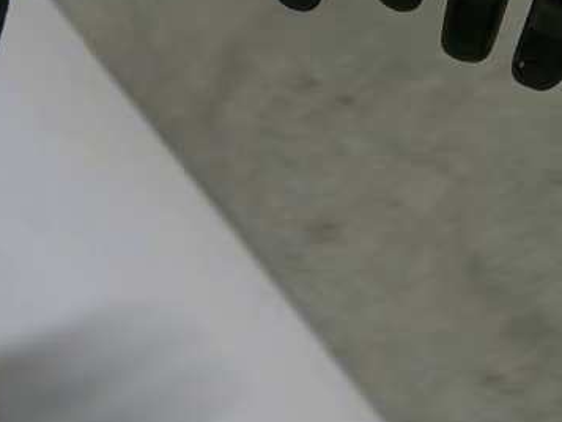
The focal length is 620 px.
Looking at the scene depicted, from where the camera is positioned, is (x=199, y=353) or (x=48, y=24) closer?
(x=199, y=353)

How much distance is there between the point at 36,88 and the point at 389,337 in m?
0.383

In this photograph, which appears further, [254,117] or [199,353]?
[254,117]

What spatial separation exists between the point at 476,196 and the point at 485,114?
7.1 cm

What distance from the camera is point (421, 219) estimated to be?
563 mm

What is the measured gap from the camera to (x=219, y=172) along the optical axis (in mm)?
625

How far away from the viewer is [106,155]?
53.4 cm

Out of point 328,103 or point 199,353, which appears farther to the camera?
point 328,103

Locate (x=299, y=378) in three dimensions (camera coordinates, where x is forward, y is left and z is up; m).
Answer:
(0.539, -0.017, -0.147)

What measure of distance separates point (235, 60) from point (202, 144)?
0.089 metres

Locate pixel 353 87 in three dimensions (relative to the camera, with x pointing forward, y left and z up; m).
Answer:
(0.576, -0.067, 0.114)

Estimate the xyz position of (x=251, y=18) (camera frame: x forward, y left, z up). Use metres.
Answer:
(0.604, 0.029, 0.186)

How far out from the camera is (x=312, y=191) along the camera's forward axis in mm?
595

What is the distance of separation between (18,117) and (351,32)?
29.9 centimetres

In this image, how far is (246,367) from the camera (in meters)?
0.499

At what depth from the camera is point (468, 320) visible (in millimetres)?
555

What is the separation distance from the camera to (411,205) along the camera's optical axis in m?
0.566

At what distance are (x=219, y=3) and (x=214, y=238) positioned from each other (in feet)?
0.759

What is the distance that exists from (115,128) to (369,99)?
236mm

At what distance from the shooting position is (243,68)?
610 mm

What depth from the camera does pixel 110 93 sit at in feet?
2.023
